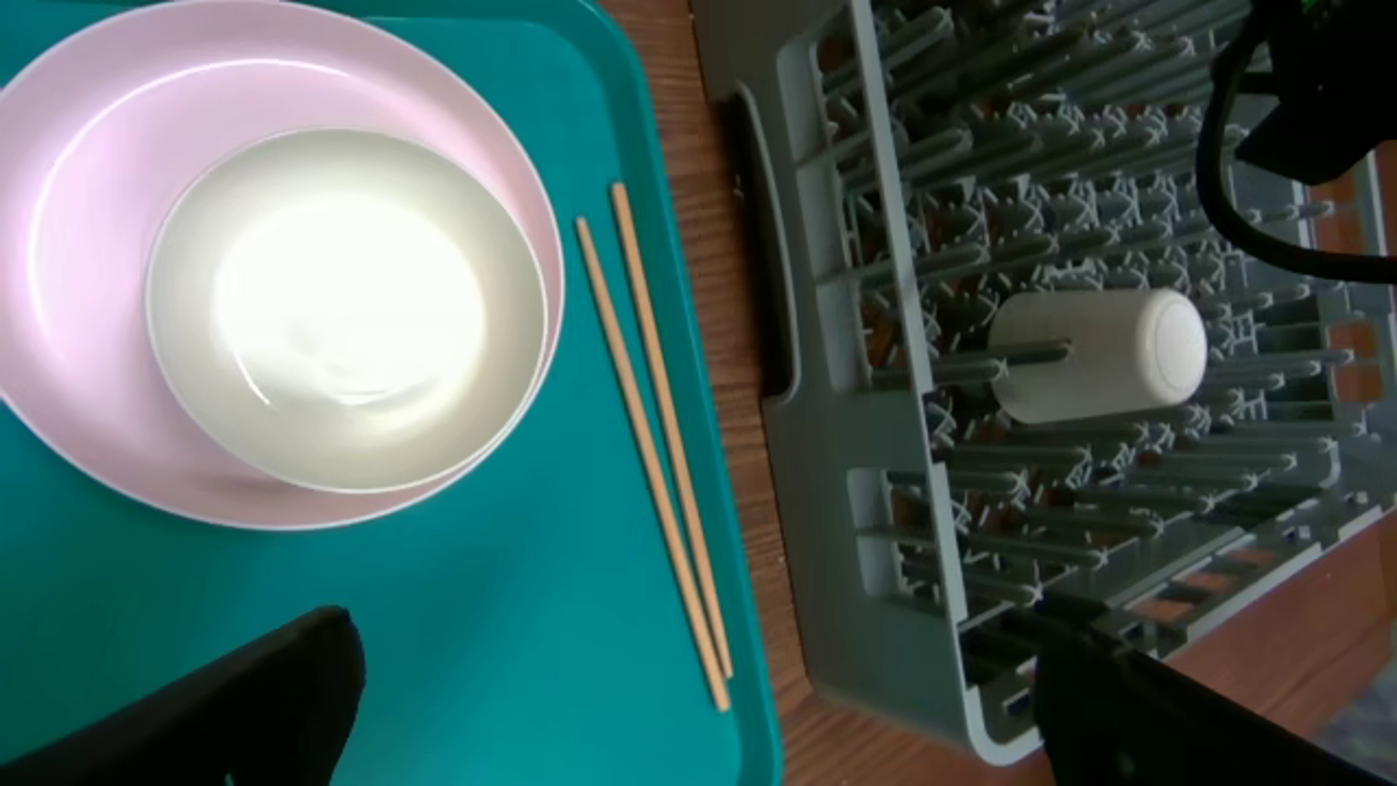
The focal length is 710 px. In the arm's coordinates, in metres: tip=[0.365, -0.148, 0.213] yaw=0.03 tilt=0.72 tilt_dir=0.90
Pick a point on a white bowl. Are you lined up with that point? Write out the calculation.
White bowl: at (345, 308)
Spot straight below the gripper: (433, 511)
Gap right in the picture ≈ -0.036 m
Gap up in the picture ≈ 0.077 m
Picture right, in the arm's axes = (cos(yaw), sin(yaw)) = (cos(0.03), sin(0.03)) = (1.000, 0.030)
Picture up, in the arm's axes = (-sin(yaw), cos(yaw)) = (-0.030, 1.000)
Move = gap right × picture right + gap up × picture up = -0.036 × (1.000, 0.030) + 0.077 × (-0.030, 1.000) = (-0.038, 0.076) m
Goal = tip + move = (0.365, -0.148) + (-0.038, 0.076) = (0.327, -0.072) m
Length of the move = √((-0.038)² + 0.076²) = 0.085 m
Lined up (within 0.02 m)? 0.085 ≥ 0.02, so no
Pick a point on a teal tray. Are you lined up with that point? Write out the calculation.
Teal tray: at (507, 592)
Spot straight below the gripper: (433, 511)
Gap right in the picture ≈ 0.030 m
Gap up in the picture ≈ -0.034 m
Picture right, in the arm's axes = (cos(yaw), sin(yaw)) = (cos(0.03), sin(0.03)) = (1.000, 0.030)
Picture up, in the arm's axes = (-sin(yaw), cos(yaw)) = (-0.030, 1.000)
Move = gap right × picture right + gap up × picture up = 0.030 × (1.000, 0.030) + (-0.034) × (-0.030, 1.000) = (0.031, -0.033) m
Goal = tip + move = (0.365, -0.148) + (0.031, -0.033) = (0.396, -0.181) m
Length of the move = √(0.031² + (-0.033)²) = 0.045 m
Lined up (within 0.02 m)? 0.045 ≥ 0.02, so no
